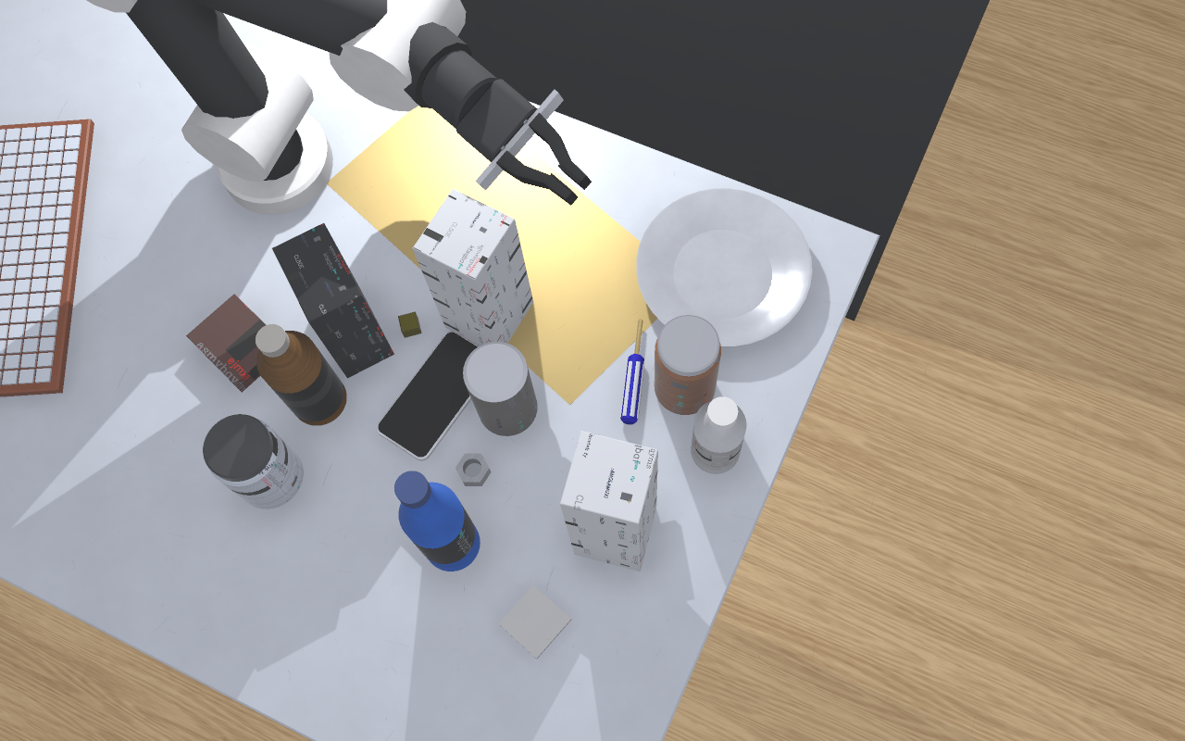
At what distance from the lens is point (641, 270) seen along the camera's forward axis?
131.5 cm

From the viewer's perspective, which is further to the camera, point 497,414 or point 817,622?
point 817,622

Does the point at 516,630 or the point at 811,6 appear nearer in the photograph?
the point at 516,630

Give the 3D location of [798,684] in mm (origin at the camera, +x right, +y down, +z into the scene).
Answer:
(354, 540, 1988)

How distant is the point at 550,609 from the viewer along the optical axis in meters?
1.20

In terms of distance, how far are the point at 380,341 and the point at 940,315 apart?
1309 millimetres

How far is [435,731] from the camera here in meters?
1.17

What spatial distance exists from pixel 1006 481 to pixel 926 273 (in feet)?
1.41

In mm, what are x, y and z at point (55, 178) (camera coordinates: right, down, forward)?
(-652, -233, 1405)

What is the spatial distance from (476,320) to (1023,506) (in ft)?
4.16

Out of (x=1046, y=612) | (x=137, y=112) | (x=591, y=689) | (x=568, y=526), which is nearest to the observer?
(x=568, y=526)

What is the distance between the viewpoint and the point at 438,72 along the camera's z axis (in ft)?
3.78

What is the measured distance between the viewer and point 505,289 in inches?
48.06

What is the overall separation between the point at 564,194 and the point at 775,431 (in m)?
0.36

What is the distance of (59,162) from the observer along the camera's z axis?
1.41m

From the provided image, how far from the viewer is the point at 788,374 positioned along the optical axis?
1.29 metres

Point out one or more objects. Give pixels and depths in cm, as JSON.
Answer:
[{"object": "bottle", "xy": [300, 375], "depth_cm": 117.0}, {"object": "plate", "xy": [725, 264], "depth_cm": 133.4}]

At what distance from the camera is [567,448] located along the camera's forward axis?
1.27 metres
